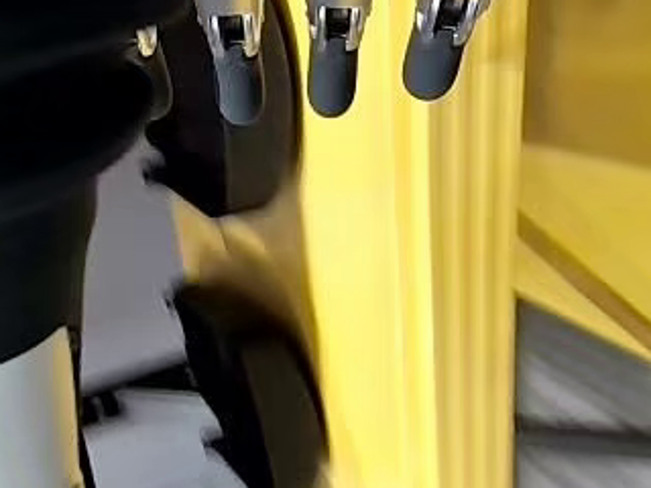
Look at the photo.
distance from camera to the surface at column 645, row 198? Measure in mm. About 527 mm.
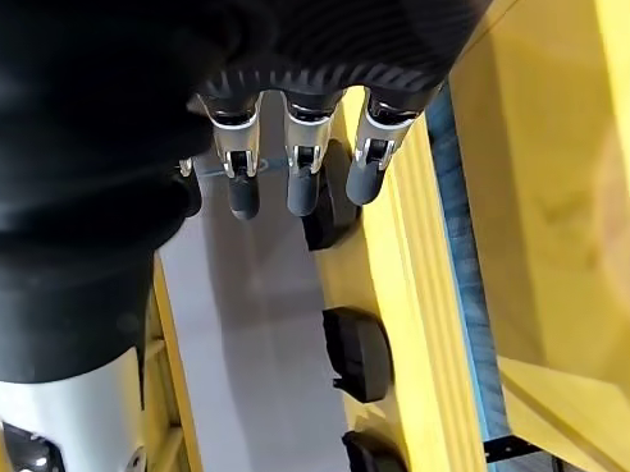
distance from camera to the surface at column 612, row 200? Measure in mm. About 543 mm.
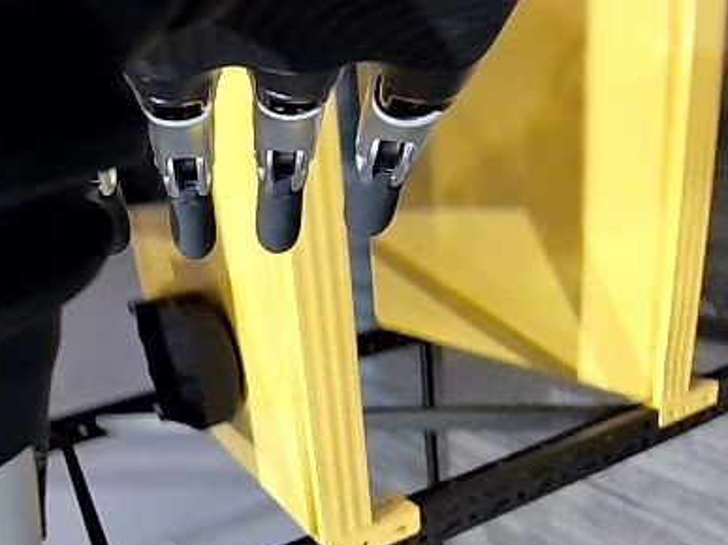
distance from camera to the surface at column 655, row 98? Measure in mm. About 519 mm.
